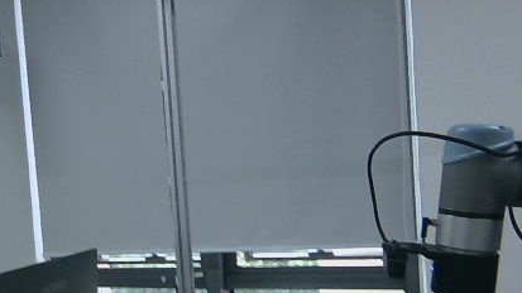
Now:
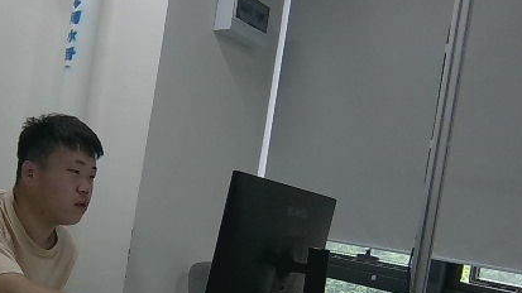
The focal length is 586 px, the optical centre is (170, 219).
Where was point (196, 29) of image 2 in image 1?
out of view
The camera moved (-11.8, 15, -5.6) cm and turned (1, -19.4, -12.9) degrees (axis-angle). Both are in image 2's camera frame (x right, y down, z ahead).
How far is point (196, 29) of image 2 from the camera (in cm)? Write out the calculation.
Match in image 1: out of view, so can't triangulate
Estimated depth ≈ 246.9 cm
